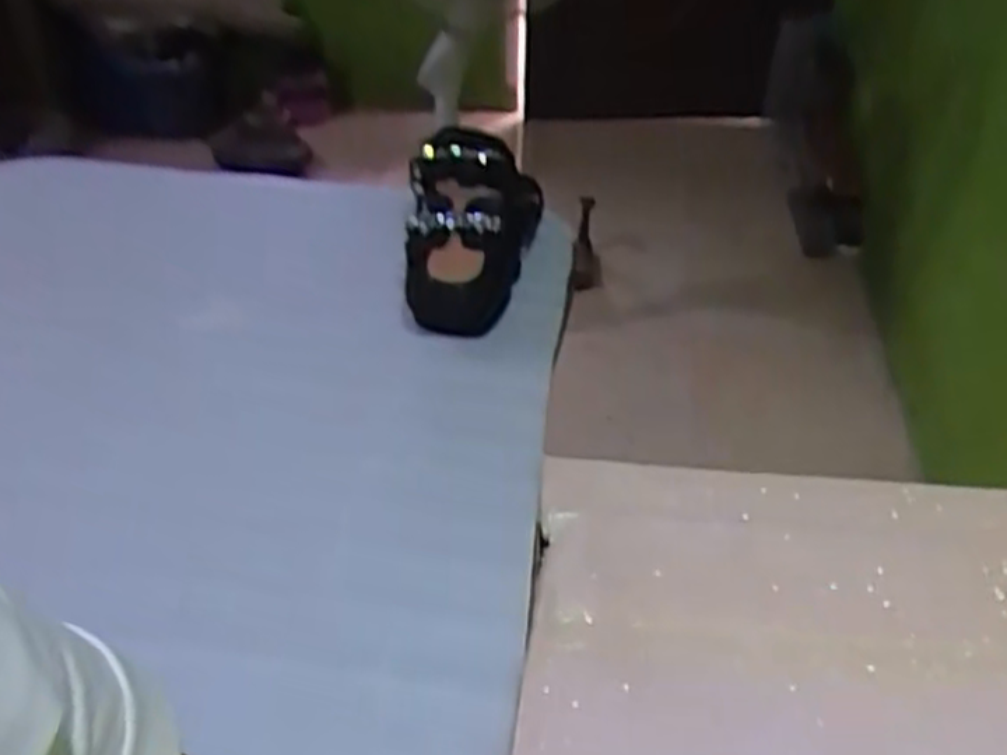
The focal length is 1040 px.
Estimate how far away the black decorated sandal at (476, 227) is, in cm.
97.4
